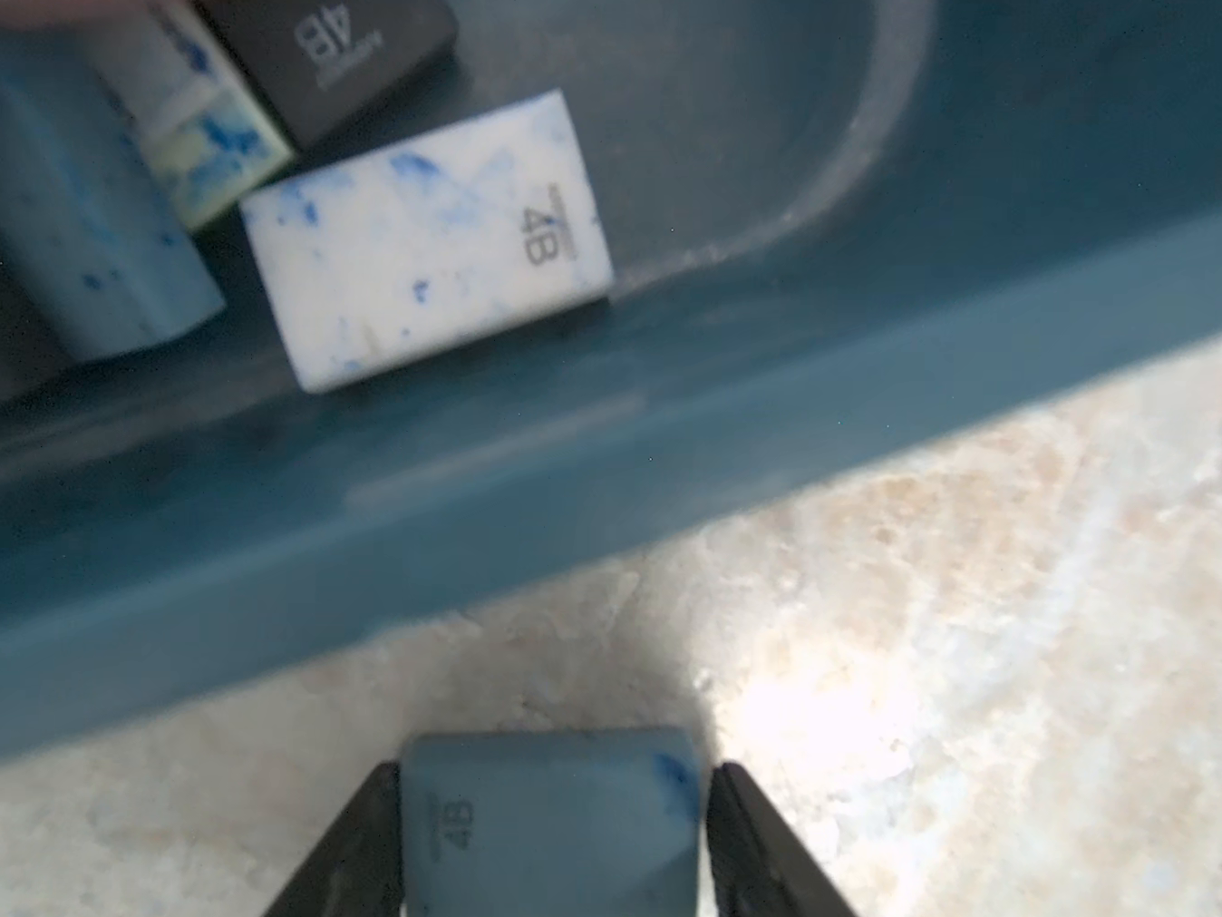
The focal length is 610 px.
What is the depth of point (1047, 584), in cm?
10.0
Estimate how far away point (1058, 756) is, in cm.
10.2
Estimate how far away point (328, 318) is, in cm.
7.9
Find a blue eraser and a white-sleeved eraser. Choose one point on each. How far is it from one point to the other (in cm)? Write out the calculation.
Blue eraser: pixel (549, 826), depth ~ 8.8 cm
White-sleeved eraser: pixel (441, 240), depth ~ 7.9 cm
Offset in the image plane ~ 7.7 cm
Depth offset = 8.8 - 7.9 = 0.9 cm
Total distance = sqrt(offset in the image plane**2 + depth offset**2) = sqrt(7.7**2 + 0.9**2) = 7.8 cm
